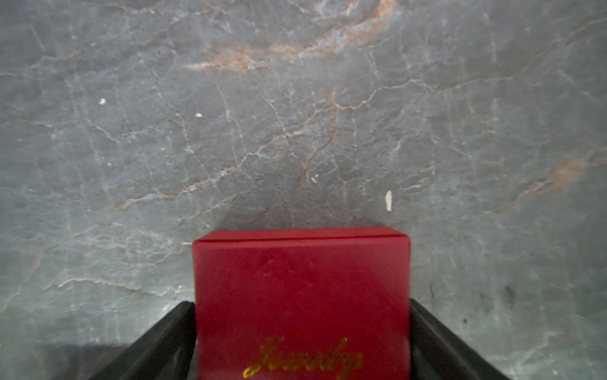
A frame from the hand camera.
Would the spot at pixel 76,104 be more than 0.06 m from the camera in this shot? yes
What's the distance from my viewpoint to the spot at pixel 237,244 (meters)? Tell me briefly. That's 0.079 m.
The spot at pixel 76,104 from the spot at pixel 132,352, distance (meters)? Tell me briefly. Straight line: 0.107 m.
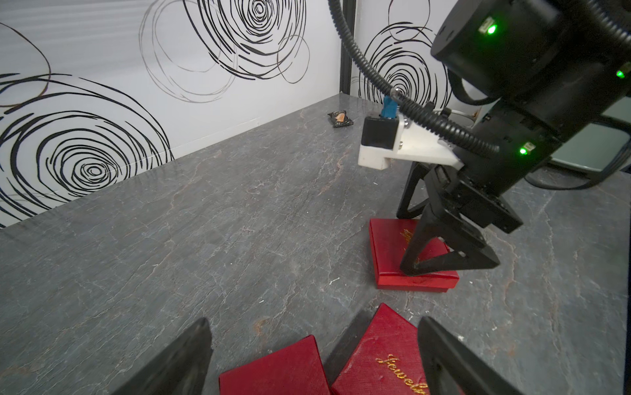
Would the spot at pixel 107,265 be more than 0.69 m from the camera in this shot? no
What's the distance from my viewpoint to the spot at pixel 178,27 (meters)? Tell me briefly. That's 0.457 m.
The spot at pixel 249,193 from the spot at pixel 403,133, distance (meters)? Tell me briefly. Straight line: 0.288 m.
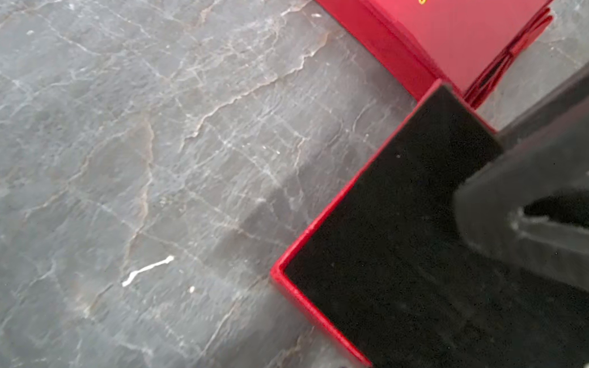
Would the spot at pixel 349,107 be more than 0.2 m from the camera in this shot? no
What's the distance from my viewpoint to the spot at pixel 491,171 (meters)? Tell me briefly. That's 0.080 m.
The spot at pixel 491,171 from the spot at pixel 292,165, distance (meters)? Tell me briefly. Straight line: 0.079 m.
